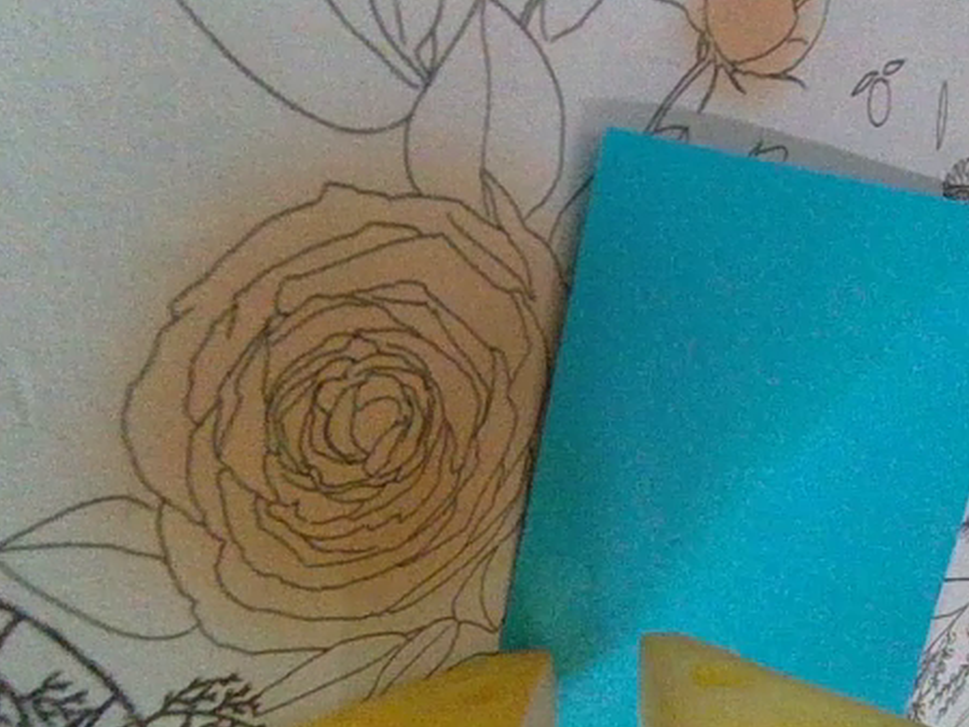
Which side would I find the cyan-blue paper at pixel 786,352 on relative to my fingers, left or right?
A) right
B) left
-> A
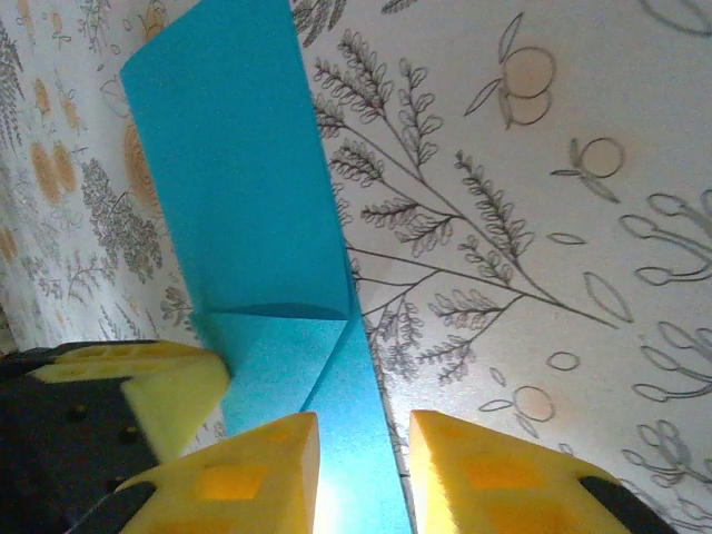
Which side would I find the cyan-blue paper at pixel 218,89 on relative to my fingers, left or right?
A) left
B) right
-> A
